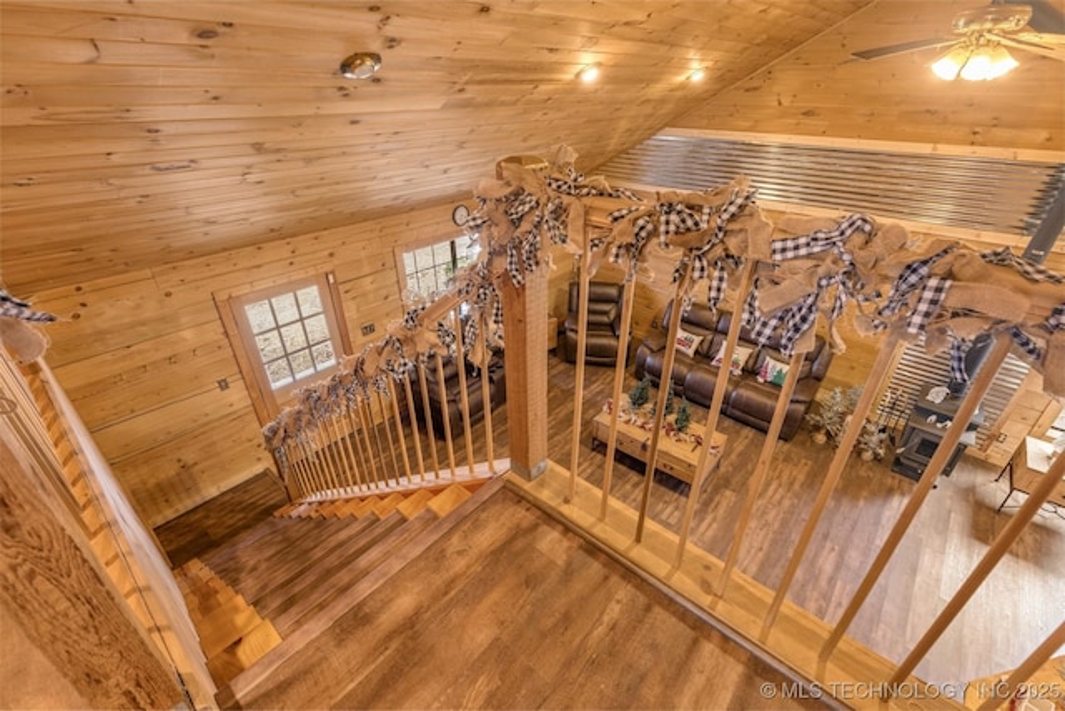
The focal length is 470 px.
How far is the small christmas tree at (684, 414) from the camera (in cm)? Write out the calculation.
Opposite edges: (685, 400), (680, 432)
True span ~ 29.7 cm
Span in the image = sqrt((685 - 680)**2 + (432 - 400)**2) = 32 px
Distance from the camera = focal length * true span / span in the image = 470 * 29.7 / 32 = 436.2 cm
